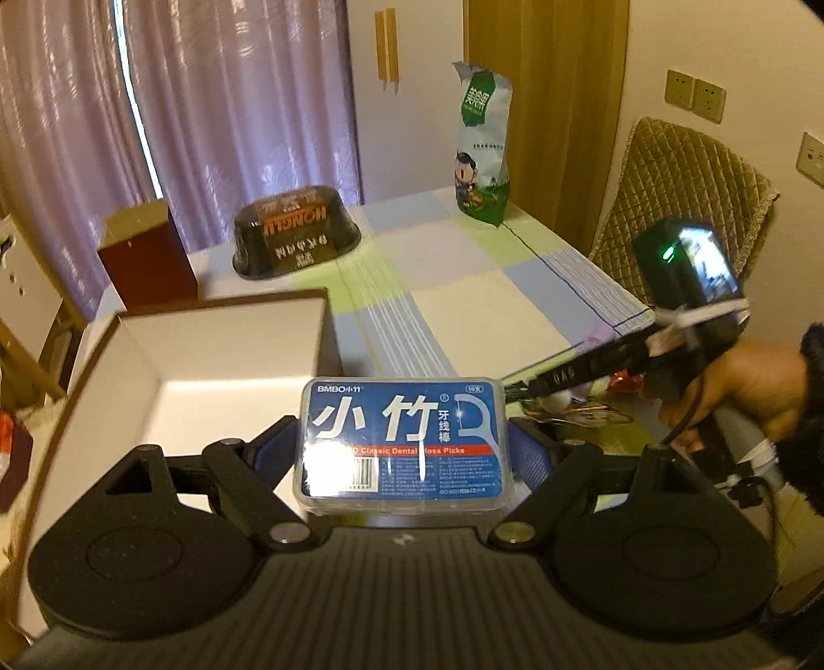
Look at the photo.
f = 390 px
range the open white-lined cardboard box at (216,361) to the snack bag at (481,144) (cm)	49.6
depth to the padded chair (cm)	70.4
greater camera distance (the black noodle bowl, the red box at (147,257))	black noodle bowl
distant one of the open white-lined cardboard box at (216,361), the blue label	open white-lined cardboard box
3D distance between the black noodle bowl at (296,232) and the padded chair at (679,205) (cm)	84.1
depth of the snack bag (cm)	55.5
